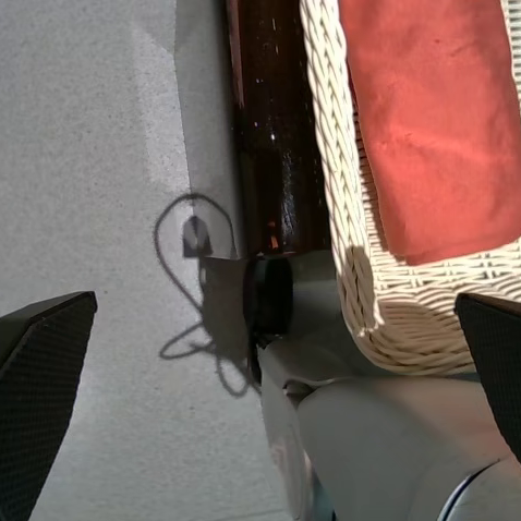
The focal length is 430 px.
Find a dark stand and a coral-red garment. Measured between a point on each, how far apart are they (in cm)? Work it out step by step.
Dark stand: at (267, 131), depth ≈ 25.7 cm
Coral-red garment: at (438, 120), depth ≈ 23.8 cm
Offset across the image ≈ 9.4 cm
Depth offset = 25.7 − 23.8 = 1.9 cm
Total distance = √(offset across the image² + depth offset²) = √(9.4² + 1.9²) = 9.6 cm
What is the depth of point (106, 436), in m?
0.640
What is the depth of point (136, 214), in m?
0.619
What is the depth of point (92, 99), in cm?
61.3
